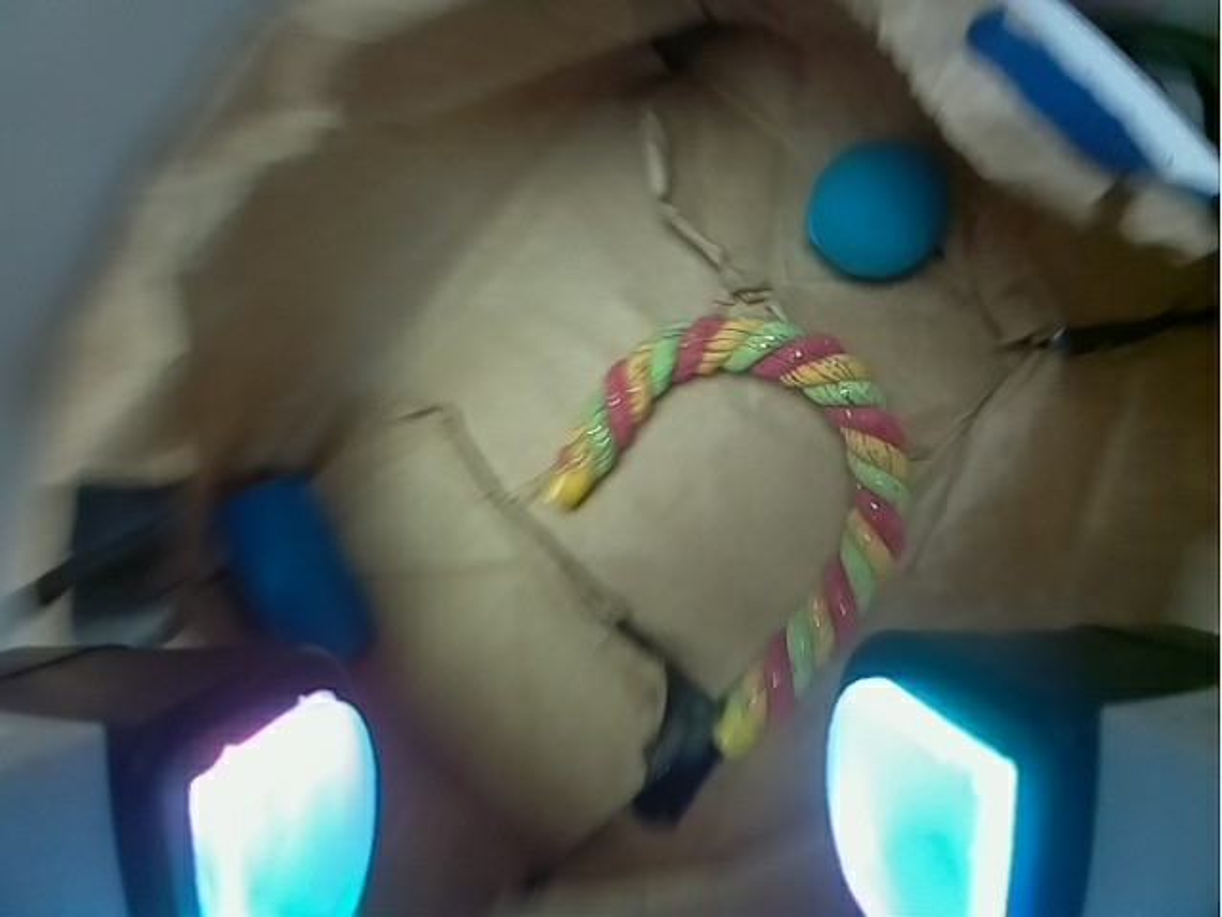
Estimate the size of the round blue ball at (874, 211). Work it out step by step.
Real size: about 3.9 cm
Edge pixels: (808, 211), (948, 211)
Size in the image = 948 - 808 = 140 px
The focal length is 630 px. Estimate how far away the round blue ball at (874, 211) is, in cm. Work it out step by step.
Distance from the camera = focal length * real size / size in the image = 630 * 3.9 / 140 = 17.6 cm
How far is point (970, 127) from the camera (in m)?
0.110
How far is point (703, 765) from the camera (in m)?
0.198
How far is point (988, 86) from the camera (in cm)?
10.7
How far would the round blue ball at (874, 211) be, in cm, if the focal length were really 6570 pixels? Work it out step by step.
Distance from the camera = focal length * real size / size in the image = 6570 * 3.9 / 140 = 183.0 cm
